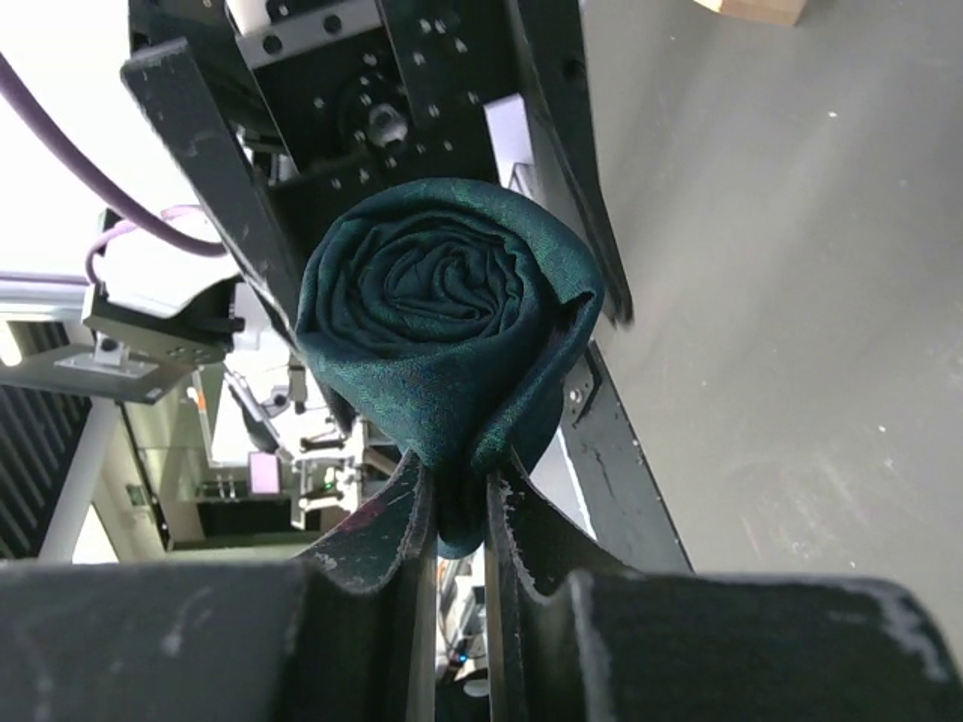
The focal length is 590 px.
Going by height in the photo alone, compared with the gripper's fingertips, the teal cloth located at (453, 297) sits higher.
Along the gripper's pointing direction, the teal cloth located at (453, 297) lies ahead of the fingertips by 0.019 m.
